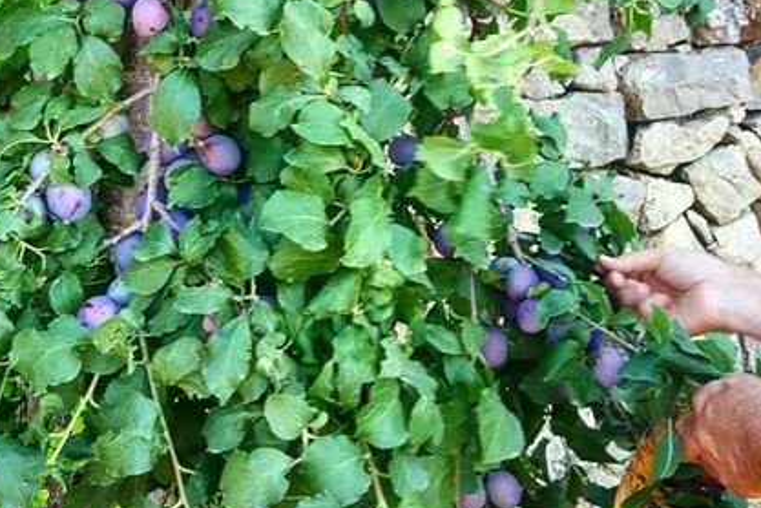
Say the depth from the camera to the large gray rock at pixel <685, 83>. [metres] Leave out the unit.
3.693
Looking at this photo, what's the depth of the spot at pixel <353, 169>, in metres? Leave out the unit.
1.268
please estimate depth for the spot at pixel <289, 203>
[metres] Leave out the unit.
1.245
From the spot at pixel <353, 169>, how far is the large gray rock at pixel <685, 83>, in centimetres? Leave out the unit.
256.3
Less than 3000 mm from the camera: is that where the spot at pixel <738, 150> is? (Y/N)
N
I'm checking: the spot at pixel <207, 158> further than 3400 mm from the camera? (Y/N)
N
